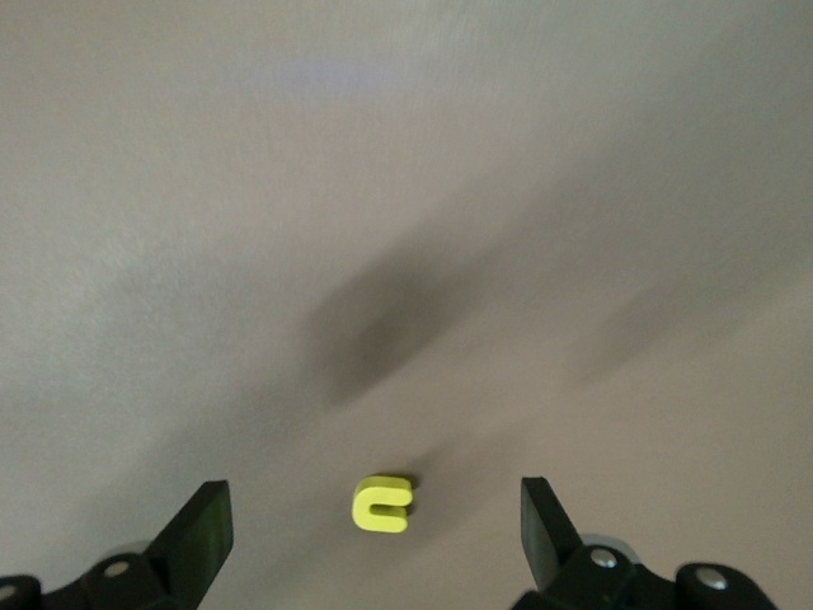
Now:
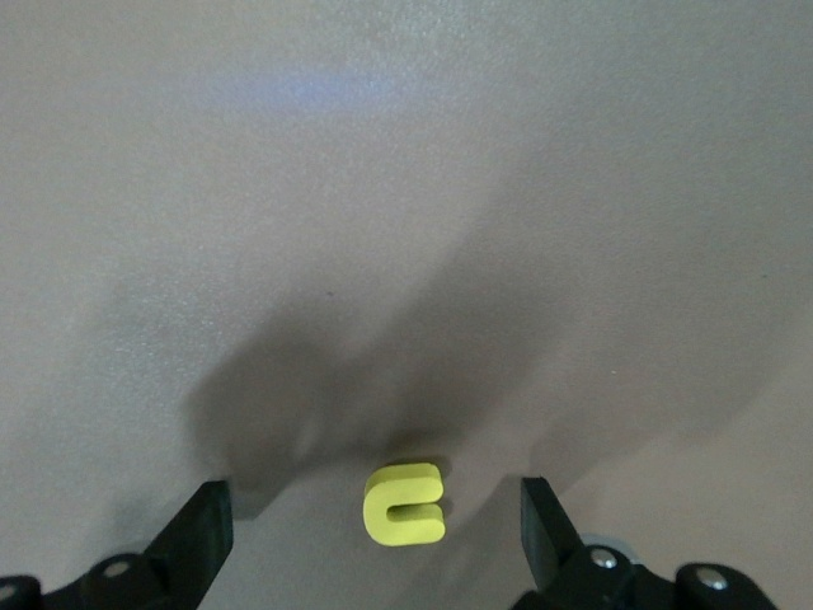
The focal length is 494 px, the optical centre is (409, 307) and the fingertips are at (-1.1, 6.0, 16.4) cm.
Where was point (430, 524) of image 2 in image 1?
[396, 520]
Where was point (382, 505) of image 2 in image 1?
[366, 502]
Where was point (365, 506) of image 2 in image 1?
[354, 503]
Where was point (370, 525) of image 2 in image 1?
[356, 515]
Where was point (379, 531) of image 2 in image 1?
[361, 520]
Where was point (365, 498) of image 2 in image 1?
[355, 497]
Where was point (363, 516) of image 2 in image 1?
[352, 508]
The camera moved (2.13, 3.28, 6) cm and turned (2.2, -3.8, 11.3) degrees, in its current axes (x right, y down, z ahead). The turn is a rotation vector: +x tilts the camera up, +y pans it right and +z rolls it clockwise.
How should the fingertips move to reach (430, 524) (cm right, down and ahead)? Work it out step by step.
In image 1: (396, 520)
Lens distortion: small
Without the rotation = (396, 520) rotated by (-2.2, 3.8, -11.3) degrees = (473, 539)
Disparity in x = 473 - 430 = 43 px
Pixels from centre = 473 - 409 = 64 px
Depth = (focal length * move right - pixels from centre * move ahead) / disparity = (494 * 2.13 - 64 * 6) / 43 = (1052.22 - 384) / 43 = 668.22 / 43 = 15.5 cm
Right of the camera = (x - centre x) * depth / focal length = (430 - 409) * 15.5 / 494 = 0.7 cm
Down from the camera = (y - centre y) * depth / focal length = (524 - 307) * 15.5 / 494 = 6.8 cm
From the fingertips = (right, down, depth) - fingertips = (0.7, 6.8, 15.5) - (-1.1, 6.0, 16.4) = (1.8, 0.8, -0.9) cm
Is that point where the fingertips would close? yes
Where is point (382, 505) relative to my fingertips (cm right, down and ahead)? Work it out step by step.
In image 1: (366, 502)
Lens distortion: small
Without the rotation = (366, 502) rotated by (-2.2, 3.8, -11.3) degrees = (440, 525)
Disparity in x = 440 - 382 = 58 px
Pixels from centre = 440 - 409 = 31 px
Depth = (focal length * move right - pixels from centre * move ahead) / disparity = (494 * 2.13 - 31 * 6) / 58 = (1052.22 - 186) / 58 = 866.22 / 58 = 14.9 cm
Right of the camera = (x - centre x) * depth / focal length = (382 - 409) * 14.9 / 494 = -0.8 cm
Down from the camera = (y - centre y) * depth / focal length = (505 - 307) * 14.9 / 494 = 6.0 cm
From the fingertips = (right, down, depth) - fingertips = (-0.8, 6.0, 14.9) - (-1.1, 6.0, 16.4) = (0.3, 0.0, -1.5) cm
Is that point where the fingertips would close? yes
